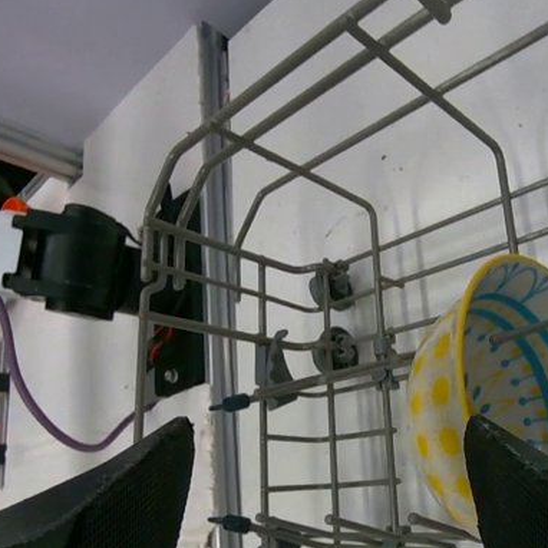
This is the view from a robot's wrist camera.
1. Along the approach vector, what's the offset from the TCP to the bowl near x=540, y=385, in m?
~0.067 m.
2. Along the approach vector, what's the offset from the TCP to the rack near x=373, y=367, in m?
~0.115 m.
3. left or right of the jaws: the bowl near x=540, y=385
Right.
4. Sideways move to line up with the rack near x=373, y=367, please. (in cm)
Right: 2.3 cm.
